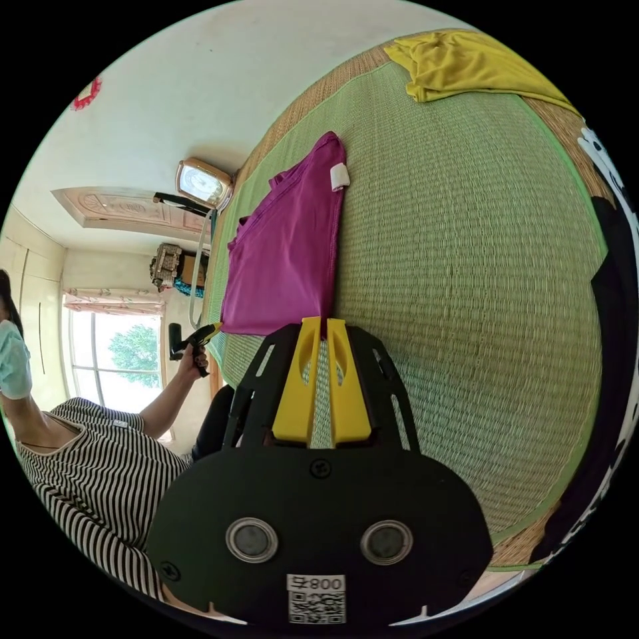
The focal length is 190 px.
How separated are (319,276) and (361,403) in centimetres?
16.3

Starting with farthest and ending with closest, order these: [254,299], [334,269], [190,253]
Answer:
[190,253], [254,299], [334,269]

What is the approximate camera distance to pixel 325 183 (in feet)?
0.705

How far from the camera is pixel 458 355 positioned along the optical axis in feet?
0.369

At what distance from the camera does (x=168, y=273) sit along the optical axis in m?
1.948

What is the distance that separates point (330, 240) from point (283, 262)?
11.6cm

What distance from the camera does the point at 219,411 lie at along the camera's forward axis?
446 mm

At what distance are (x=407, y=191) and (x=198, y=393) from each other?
413.8cm

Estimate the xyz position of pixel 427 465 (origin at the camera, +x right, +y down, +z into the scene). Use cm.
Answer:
(3.4, 4.5, 4.3)

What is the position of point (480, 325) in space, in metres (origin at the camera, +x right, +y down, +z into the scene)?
(0.113, 0.001, 0.102)

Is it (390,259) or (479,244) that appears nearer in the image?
(479,244)

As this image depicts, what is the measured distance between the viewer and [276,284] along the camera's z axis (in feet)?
1.015

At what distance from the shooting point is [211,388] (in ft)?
10.670

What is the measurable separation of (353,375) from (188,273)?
119.53 inches

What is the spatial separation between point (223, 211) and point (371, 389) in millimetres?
1401

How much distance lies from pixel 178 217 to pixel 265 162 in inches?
68.13

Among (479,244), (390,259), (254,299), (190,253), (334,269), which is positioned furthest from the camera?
(190,253)

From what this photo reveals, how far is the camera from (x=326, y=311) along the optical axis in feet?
0.670

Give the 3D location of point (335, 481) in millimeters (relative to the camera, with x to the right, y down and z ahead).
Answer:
(4, 44, 41)

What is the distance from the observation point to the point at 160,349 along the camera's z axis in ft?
8.355

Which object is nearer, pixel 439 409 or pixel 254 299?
pixel 439 409

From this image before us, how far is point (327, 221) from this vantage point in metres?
0.210

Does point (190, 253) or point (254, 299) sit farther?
point (190, 253)
